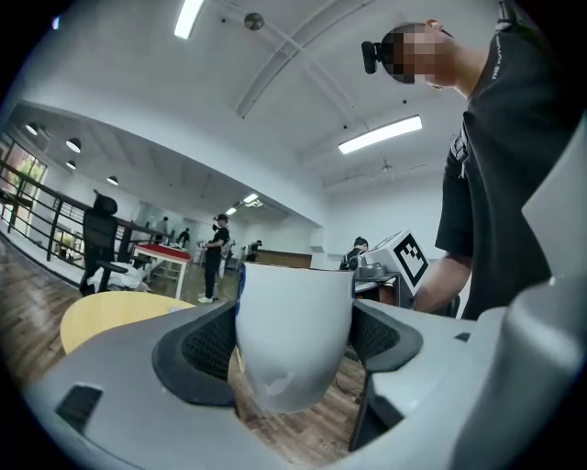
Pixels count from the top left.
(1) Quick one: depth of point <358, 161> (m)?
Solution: 2.647m
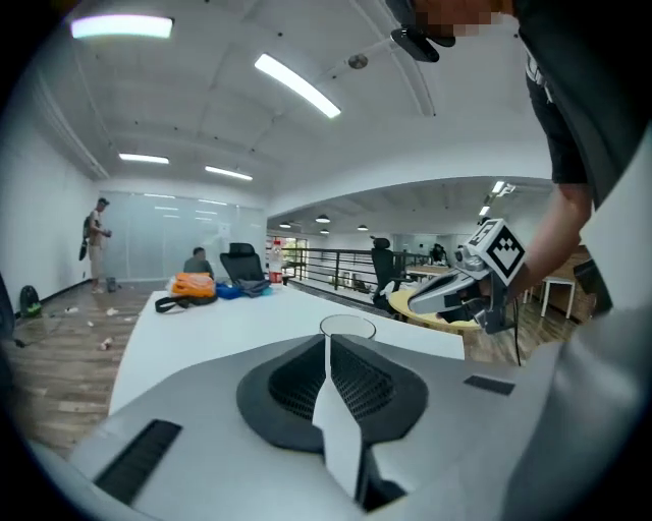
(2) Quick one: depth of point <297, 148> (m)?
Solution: 3.546m
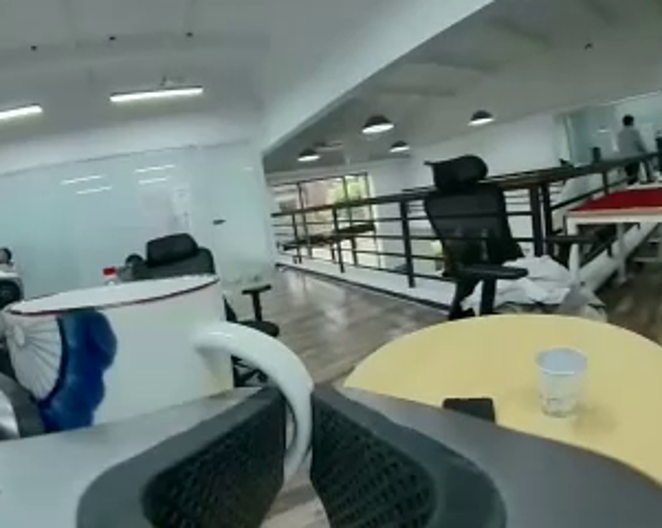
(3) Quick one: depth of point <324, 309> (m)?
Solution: 3.490m
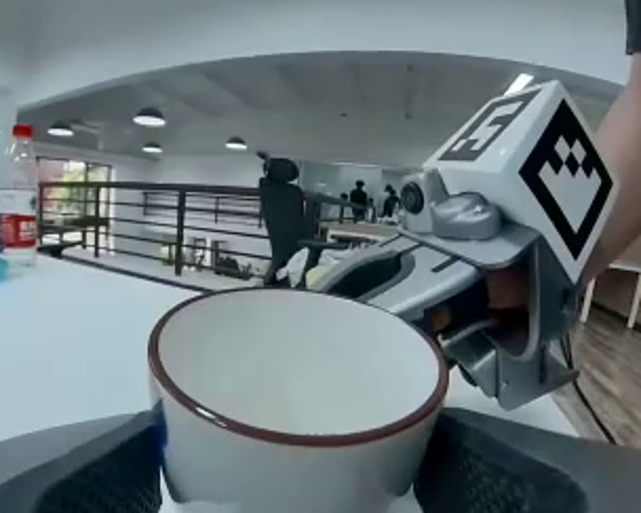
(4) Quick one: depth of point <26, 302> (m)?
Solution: 0.320m
